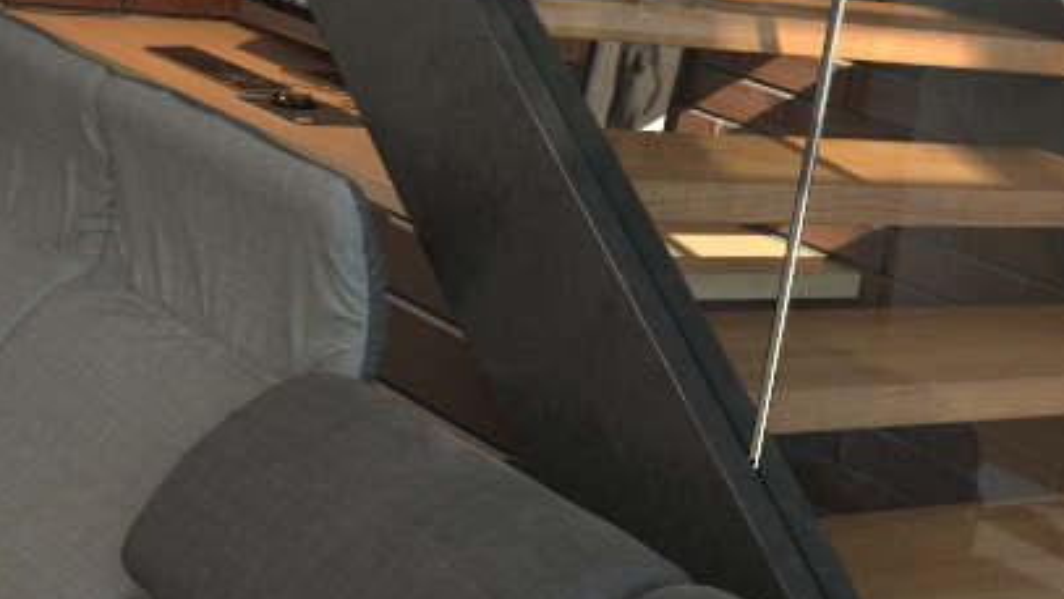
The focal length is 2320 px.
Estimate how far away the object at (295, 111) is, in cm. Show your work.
Opposite edges: (246, 97), (364, 125)
True size: about 23.7 cm
Size in pixels = sqrt((364 - 246)^2 + (125 - 97)^2) = 121 px
Distance from the camera = focal length * true size / size in pixels = 2320 * 23.7 / 121 = 454.4 cm
